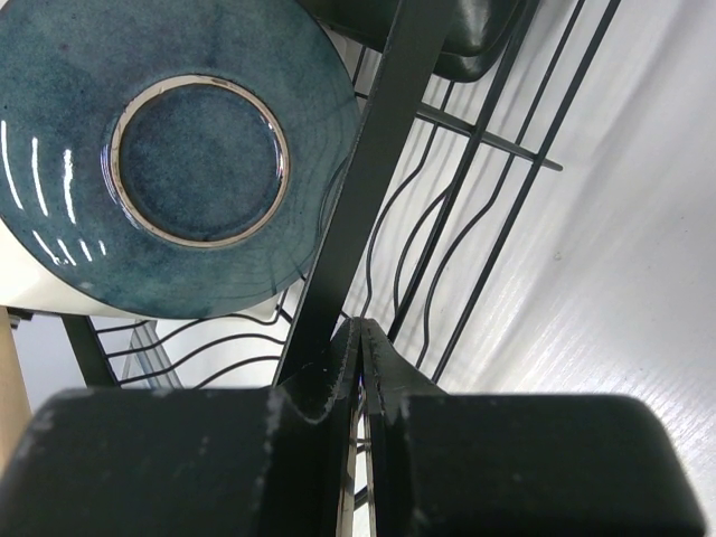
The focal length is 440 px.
### the depth at the point at column 659, row 292?
18.9 centimeters

### How far does the point at column 691, row 106 lie from the point of view of this shot?
18.0 centimeters

### Of the two, the point at column 113, row 93 and the point at column 403, row 292, which one is farther back?
The point at column 403, row 292

### what's the real distance the point at column 403, row 292 to the point at column 521, row 383
9.3 centimeters

### Measure the point at column 521, row 170 to the point at column 113, row 93, straight line.
20.9 centimeters

### How much distance separates the camera from the point at column 528, row 87?
22.7 centimeters

